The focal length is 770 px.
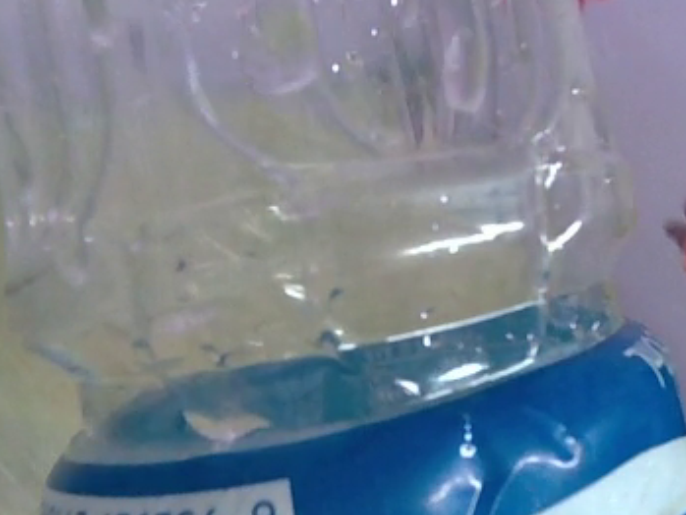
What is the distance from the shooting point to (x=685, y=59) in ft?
2.116

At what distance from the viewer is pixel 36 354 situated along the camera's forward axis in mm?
414

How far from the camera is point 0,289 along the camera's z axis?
1.427 feet

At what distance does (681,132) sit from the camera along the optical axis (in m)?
0.657

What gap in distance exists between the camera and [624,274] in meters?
0.716

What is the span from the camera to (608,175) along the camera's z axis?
69.3cm
